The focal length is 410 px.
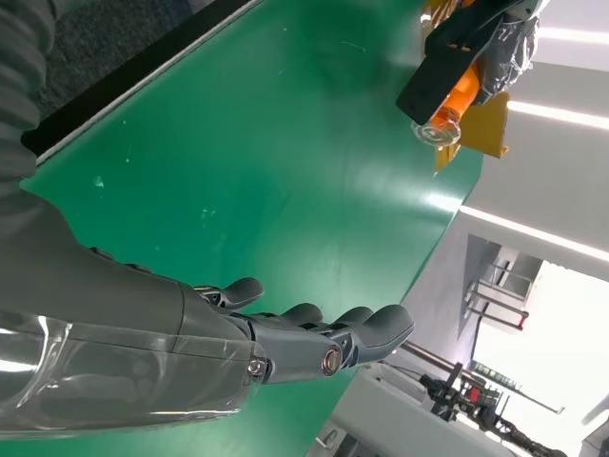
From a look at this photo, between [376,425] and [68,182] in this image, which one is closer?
[68,182]

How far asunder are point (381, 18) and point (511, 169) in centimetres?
102.4

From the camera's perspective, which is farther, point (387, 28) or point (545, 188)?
point (545, 188)

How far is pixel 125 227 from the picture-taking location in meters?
0.307

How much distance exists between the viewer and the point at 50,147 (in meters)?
0.249

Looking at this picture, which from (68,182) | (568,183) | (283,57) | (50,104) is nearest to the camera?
(68,182)

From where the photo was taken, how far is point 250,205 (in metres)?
0.414

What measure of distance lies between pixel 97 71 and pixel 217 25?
0.781m

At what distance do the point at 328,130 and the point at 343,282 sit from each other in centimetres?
26.8

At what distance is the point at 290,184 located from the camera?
45.4cm

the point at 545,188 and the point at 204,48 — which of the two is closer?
the point at 204,48

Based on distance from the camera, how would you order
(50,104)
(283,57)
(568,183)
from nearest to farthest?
(283,57) → (50,104) → (568,183)

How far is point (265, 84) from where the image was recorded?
1.218 feet

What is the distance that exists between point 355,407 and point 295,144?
126.4 centimetres

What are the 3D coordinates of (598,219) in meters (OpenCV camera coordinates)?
(0.918, -0.029, 1.244)

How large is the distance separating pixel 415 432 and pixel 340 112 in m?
1.256

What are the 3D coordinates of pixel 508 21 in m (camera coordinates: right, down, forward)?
(0.199, -0.202, 0.393)

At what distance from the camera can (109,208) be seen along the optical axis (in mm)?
292

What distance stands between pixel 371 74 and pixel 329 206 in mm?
172

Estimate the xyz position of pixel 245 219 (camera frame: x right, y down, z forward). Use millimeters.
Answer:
(-58, -9, 415)

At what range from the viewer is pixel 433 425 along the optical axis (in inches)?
54.07

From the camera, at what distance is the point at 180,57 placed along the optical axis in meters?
0.295

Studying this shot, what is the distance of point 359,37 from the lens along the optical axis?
0.461m
